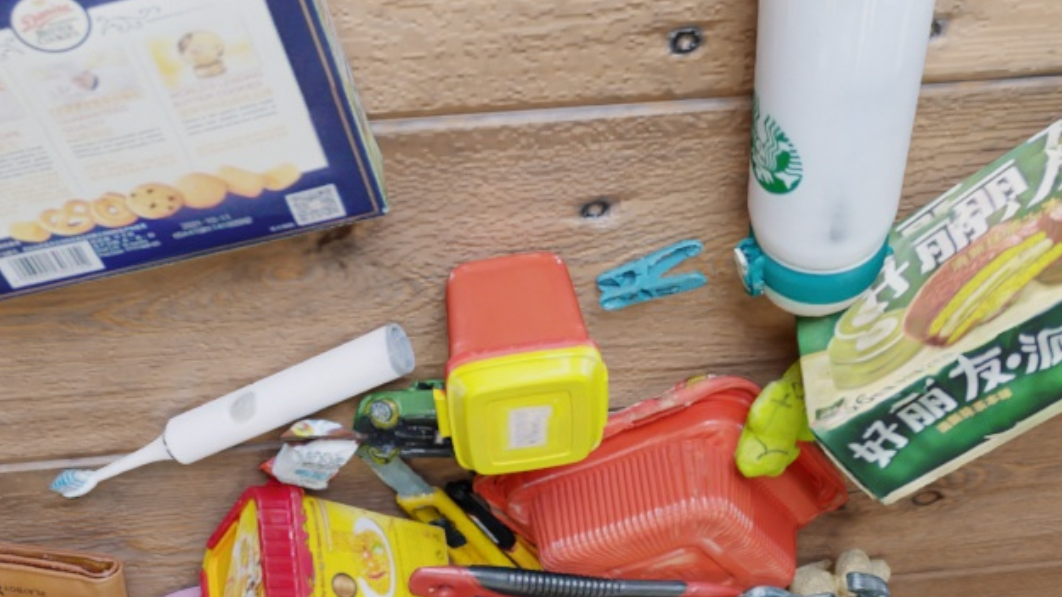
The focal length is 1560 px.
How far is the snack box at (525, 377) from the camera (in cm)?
75.0
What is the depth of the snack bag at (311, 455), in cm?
82.7
